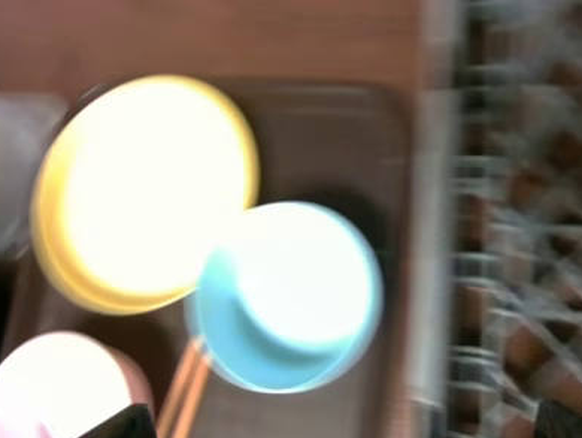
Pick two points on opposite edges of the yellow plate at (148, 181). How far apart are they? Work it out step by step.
True size ≈ 19.4 cm
Edge pixels: (67, 295), (212, 87)
Apparent size = √((212 − 67)² + (295 − 87)²) = 254 px
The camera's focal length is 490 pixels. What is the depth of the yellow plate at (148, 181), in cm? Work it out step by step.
Depth = focal length × true size ÷ apparent size = 490 × 19.4 ÷ 254 = 37.4 cm
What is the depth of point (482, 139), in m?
0.328
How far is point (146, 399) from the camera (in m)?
0.354
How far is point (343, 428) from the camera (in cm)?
32.5
